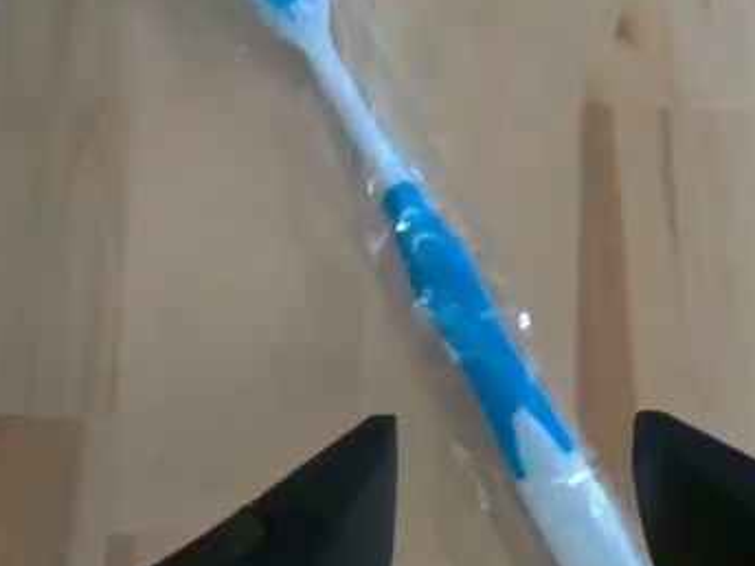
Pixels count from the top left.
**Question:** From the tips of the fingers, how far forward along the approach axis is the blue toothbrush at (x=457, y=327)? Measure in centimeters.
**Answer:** 3.4 cm

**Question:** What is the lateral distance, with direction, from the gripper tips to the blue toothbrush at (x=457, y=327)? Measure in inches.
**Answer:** 0.4 in to the left

